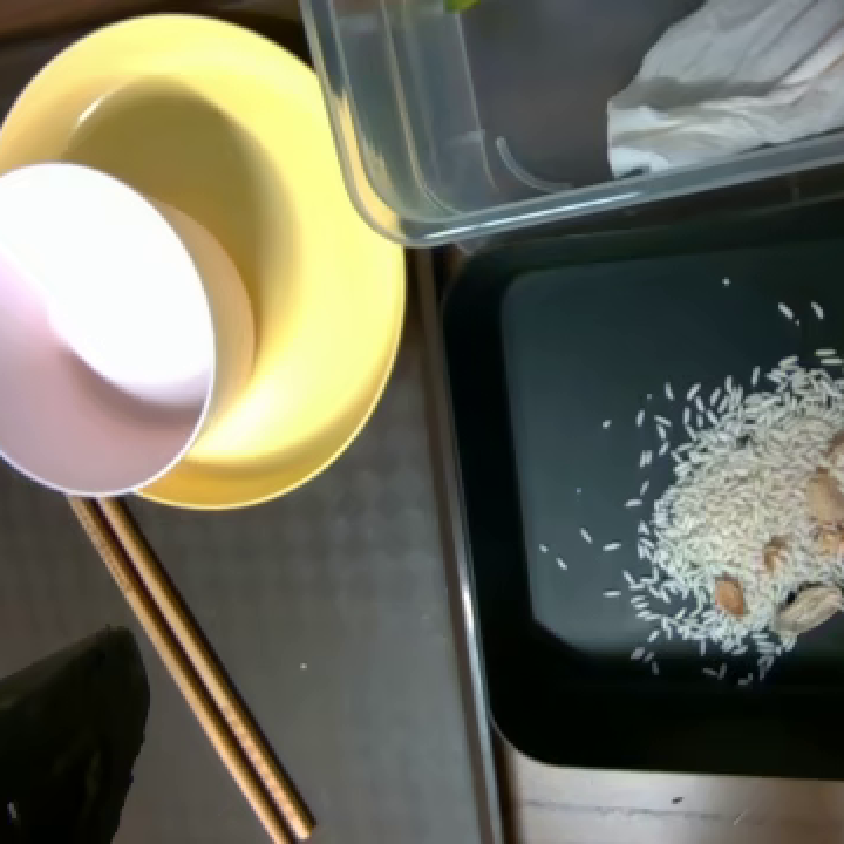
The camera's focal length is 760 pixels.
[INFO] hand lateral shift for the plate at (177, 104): Left 133 mm.
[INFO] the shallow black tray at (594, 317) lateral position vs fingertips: Right 29 mm.
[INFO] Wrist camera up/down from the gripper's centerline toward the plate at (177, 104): Up.
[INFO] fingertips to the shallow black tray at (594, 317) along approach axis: 198 mm.
